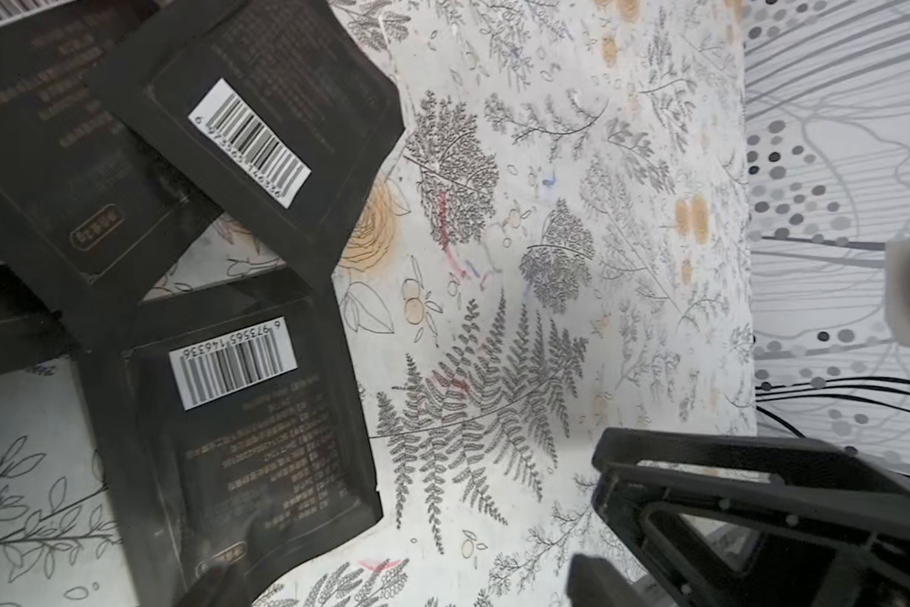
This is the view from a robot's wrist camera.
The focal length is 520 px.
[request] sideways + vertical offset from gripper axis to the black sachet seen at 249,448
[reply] left: 4.4 cm, then down: 2.2 cm
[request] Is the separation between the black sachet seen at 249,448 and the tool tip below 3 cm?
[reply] no
